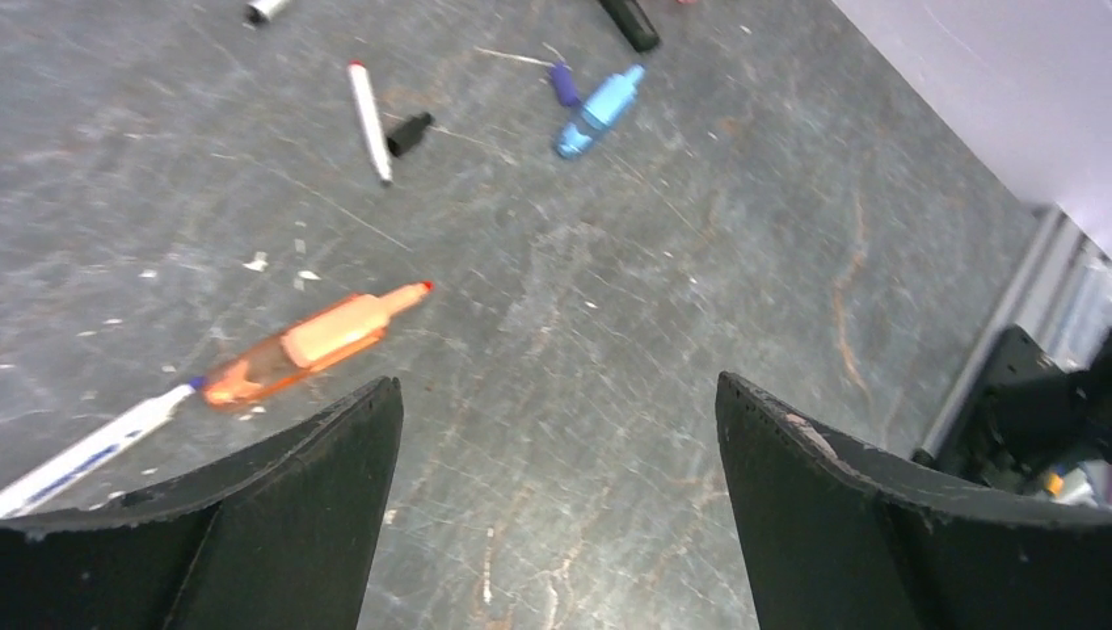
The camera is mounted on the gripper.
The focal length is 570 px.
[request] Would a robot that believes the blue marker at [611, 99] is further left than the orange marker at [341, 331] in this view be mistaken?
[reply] yes
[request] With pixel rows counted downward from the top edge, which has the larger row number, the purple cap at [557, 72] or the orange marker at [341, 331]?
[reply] the orange marker
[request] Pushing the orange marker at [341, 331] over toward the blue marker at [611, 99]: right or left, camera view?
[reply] right
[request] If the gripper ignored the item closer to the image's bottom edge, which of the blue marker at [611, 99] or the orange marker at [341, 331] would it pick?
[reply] the blue marker
